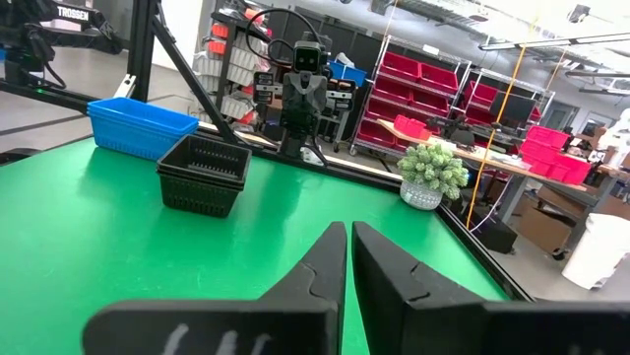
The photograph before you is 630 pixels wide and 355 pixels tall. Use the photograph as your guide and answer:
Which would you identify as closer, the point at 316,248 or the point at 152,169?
the point at 316,248

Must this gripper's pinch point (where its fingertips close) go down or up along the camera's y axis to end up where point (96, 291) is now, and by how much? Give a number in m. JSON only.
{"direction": "down", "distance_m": 0.076}

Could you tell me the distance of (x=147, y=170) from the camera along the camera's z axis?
50.7 cm

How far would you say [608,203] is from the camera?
9.171 ft

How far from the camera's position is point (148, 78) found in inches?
26.64

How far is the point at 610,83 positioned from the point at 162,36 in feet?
17.498

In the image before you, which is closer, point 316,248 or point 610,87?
point 316,248

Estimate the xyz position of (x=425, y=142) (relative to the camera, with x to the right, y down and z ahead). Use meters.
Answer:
(0.814, -0.284, 2.397)

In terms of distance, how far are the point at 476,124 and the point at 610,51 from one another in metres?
1.917

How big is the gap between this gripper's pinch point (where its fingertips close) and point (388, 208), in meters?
0.567

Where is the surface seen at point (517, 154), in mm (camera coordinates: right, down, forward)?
(1831, -239, 2907)

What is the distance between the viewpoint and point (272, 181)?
610 millimetres

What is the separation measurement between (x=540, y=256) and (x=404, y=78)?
7.653ft

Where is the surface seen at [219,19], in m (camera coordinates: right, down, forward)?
(-0.754, -1.238, 2.446)

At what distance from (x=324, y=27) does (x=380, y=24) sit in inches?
32.65

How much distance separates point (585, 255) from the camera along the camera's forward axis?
103.47 inches

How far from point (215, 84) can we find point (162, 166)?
248.7 centimetres

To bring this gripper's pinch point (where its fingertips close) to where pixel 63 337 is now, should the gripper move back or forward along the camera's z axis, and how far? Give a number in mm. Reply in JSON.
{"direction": "forward", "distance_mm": 117}

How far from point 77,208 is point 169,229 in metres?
0.105

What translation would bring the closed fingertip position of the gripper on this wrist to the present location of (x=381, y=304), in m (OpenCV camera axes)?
(0.004, 0.010, -0.036)

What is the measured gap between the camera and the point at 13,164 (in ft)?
1.344

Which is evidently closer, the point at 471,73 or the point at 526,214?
the point at 526,214

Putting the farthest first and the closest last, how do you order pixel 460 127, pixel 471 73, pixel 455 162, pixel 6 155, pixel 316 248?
pixel 471 73, pixel 460 127, pixel 455 162, pixel 6 155, pixel 316 248

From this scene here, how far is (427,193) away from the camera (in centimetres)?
66.9

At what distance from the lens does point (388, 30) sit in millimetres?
4349

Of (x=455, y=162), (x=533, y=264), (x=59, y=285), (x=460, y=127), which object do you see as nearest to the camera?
(x=59, y=285)

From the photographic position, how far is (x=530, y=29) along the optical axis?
3.859 meters
